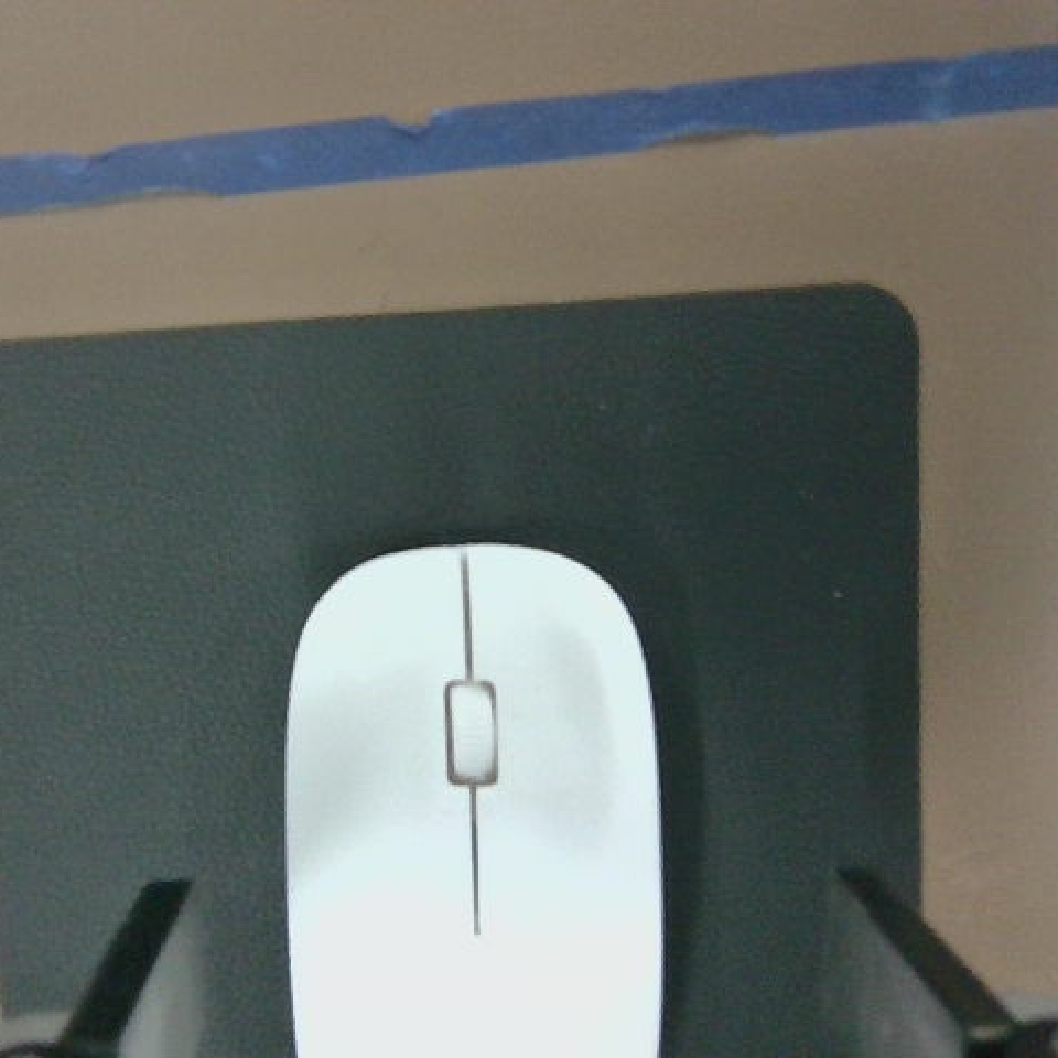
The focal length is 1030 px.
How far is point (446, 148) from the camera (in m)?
0.169
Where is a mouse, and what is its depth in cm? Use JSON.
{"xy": [472, 792], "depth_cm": 16.2}
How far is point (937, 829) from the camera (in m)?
0.181
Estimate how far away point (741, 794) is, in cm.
18.0
